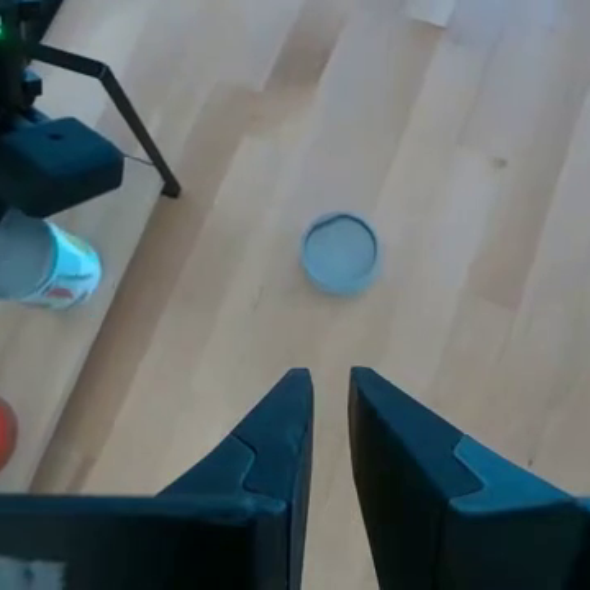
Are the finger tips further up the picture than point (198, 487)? Yes
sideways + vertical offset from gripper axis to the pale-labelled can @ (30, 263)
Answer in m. Left 0.178 m and down 0.043 m
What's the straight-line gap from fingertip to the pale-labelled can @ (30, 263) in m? About 0.308 m
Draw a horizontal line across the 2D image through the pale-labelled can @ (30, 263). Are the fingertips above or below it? Below
